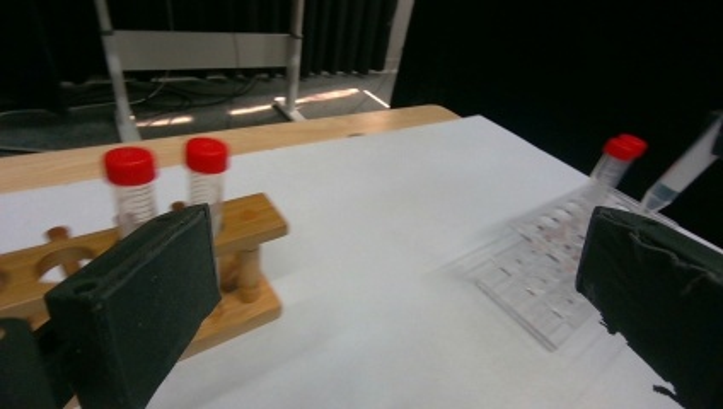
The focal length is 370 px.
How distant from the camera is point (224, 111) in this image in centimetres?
180.1

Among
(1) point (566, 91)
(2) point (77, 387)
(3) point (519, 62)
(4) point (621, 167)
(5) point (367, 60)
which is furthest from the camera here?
(5) point (367, 60)

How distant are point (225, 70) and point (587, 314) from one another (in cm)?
220.2

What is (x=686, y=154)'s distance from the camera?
25.4cm

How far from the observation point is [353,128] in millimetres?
571

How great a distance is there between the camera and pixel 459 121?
2.044ft

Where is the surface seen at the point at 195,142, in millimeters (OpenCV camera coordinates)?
(-81, -30, 179)

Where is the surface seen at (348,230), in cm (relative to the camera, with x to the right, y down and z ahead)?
(-1.2, 2.4, 35.1)

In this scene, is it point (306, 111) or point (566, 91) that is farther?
point (306, 111)

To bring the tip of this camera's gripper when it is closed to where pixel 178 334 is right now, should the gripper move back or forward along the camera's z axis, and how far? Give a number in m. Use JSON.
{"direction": "back", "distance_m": 0.043}

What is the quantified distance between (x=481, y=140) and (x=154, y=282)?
568 millimetres

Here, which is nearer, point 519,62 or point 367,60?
point 519,62

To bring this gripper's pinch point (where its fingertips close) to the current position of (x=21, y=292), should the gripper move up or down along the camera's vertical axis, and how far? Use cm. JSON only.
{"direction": "down", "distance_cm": 2.9}

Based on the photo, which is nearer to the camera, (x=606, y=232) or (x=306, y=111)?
(x=606, y=232)

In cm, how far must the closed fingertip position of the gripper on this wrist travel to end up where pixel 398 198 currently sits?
29.8

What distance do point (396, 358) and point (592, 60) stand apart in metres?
1.161

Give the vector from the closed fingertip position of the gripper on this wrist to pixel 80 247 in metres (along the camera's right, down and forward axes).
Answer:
(-0.143, 0.013, 0.061)

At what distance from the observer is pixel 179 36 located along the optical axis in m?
1.454

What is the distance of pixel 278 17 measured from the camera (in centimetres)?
203.5

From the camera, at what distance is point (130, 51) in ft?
4.580

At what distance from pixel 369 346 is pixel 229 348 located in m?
0.092

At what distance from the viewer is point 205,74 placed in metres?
2.049

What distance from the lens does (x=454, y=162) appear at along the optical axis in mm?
500

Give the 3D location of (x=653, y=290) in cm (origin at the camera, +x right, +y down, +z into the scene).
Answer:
(5.4, 1.6, 6.8)

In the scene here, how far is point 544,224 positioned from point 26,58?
1.653 metres

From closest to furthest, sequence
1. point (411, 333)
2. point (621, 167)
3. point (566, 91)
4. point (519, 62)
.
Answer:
point (411, 333) < point (621, 167) < point (566, 91) < point (519, 62)

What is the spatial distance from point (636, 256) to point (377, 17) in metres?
2.620
